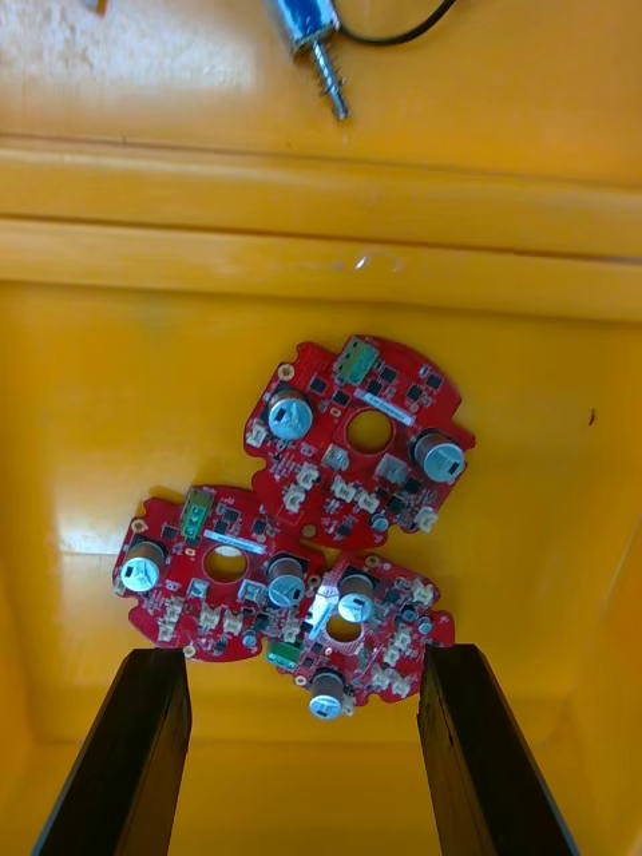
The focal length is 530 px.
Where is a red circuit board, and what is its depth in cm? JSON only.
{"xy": [321, 486], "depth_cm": 21.9}
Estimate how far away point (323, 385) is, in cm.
20.7
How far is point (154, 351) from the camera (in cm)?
20.6
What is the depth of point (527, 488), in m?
0.24
